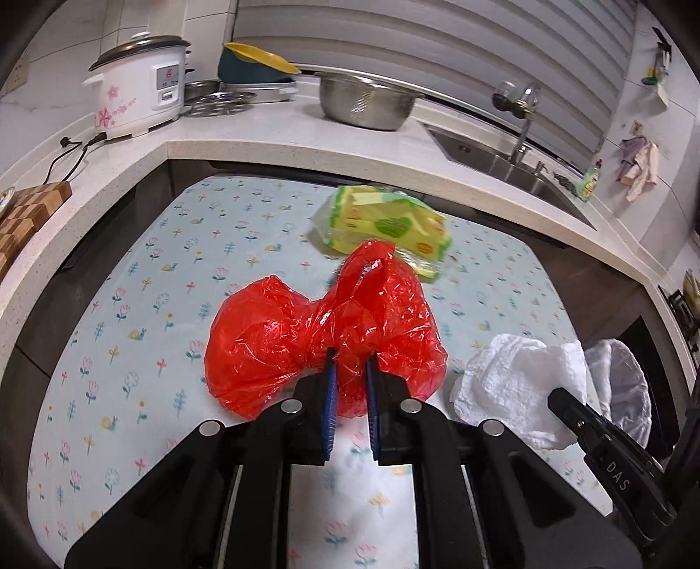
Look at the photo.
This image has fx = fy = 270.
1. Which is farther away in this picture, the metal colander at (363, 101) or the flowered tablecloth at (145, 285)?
the metal colander
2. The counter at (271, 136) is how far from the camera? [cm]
The camera is 41.5 centimetres from the counter at (271, 136).
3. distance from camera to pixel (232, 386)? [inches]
4.9 inches.
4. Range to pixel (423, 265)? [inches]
Around 12.3 inches.
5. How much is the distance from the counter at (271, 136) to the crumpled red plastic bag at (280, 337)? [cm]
~42.5 centimetres
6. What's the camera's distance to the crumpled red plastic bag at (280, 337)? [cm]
Depth: 12.3 centimetres.
